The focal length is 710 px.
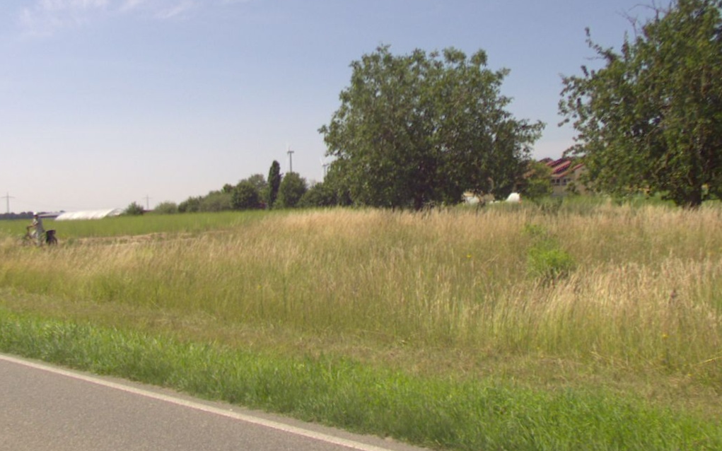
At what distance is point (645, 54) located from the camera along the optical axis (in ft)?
77.0

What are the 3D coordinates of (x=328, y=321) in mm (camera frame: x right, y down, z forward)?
(-484, 1364, 10325)

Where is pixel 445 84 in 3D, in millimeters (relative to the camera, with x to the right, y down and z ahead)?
(3681, -6008, 31179)

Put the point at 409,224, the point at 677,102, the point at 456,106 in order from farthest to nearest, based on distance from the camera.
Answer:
the point at 456,106 → the point at 409,224 → the point at 677,102

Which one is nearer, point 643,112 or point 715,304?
point 715,304

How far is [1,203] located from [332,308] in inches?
824

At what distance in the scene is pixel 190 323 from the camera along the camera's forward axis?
11149 millimetres

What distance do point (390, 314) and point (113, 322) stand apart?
4.62 meters

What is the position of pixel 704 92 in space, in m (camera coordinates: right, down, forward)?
(10.37, -3.91, 22.03)

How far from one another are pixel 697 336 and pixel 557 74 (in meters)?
18.5

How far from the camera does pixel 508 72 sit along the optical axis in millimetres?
30663

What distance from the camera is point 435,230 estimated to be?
22179 millimetres

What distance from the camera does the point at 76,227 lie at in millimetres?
42413

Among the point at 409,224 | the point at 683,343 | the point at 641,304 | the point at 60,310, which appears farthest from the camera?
the point at 409,224

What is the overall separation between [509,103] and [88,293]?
878 inches

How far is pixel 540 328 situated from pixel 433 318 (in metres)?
1.62

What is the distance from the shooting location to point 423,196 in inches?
1212

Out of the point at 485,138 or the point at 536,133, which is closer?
the point at 485,138

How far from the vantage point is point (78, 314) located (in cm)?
1269

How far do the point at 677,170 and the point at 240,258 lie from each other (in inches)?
643

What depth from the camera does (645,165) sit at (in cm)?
2150

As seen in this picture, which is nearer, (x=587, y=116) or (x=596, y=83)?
(x=596, y=83)

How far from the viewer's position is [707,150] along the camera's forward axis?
22.8 m
